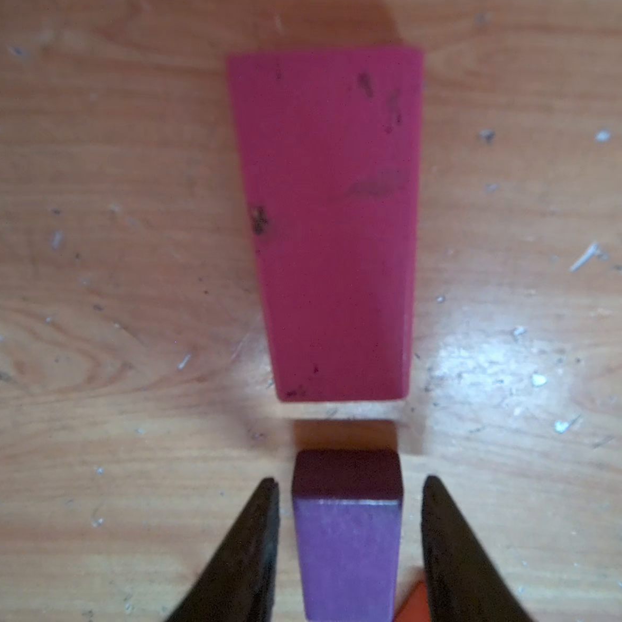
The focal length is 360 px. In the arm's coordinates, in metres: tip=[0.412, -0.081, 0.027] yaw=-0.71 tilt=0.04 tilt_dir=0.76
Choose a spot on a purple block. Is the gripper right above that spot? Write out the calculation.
Purple block: at (346, 548)
Spot straight below the gripper: (350, 495)
Error right in the picture ≈ -0.001 m
Error up in the picture ≈ -0.011 m
Picture right, in the arm's axes = (cos(yaw), sin(yaw)) = (cos(-0.71), sin(-0.71)) = (0.758, -0.652)
Picture up, in the arm's axes = (-sin(yaw), cos(yaw)) = (0.652, 0.758)
Move = error right × picture right + error up × picture up = -0.001 × (0.758, -0.652) + (-0.011) × (0.652, 0.758) = (-0.008, -0.008) m
Target = tip + move = (0.412, -0.081) + (-0.008, -0.008) = (0.404, -0.089) m
Distance to move = √((-0.008)² + (-0.008)²) = 0.011 m
Lined up (within 0.02 m)? 0.011 < 0.02, so yes
